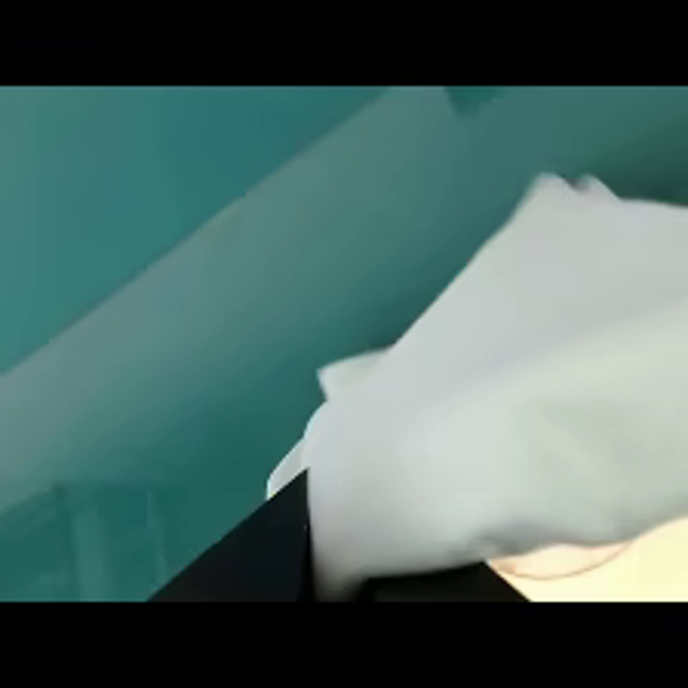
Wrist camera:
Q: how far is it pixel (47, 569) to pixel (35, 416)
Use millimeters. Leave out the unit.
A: 134
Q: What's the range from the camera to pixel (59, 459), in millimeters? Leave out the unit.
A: 625
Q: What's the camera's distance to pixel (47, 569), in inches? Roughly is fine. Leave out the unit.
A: 24
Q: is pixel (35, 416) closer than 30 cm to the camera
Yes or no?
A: No
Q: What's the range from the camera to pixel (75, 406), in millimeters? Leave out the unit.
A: 609
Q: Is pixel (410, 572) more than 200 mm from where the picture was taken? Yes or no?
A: No
